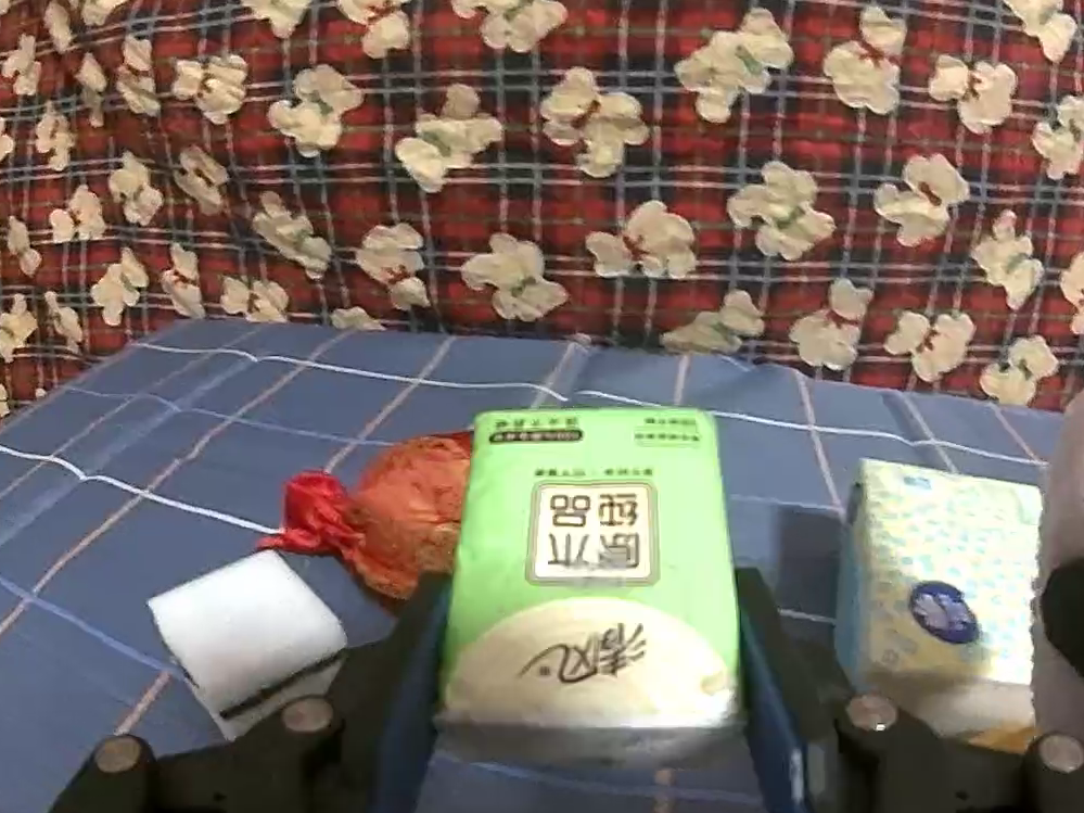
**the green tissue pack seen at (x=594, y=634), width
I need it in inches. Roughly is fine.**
2

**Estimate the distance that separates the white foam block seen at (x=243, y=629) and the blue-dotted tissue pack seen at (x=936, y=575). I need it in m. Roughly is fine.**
0.23

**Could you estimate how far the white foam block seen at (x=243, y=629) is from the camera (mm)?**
187

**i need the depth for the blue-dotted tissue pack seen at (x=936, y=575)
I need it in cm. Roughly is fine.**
20

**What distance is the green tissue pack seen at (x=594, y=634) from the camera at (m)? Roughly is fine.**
0.10

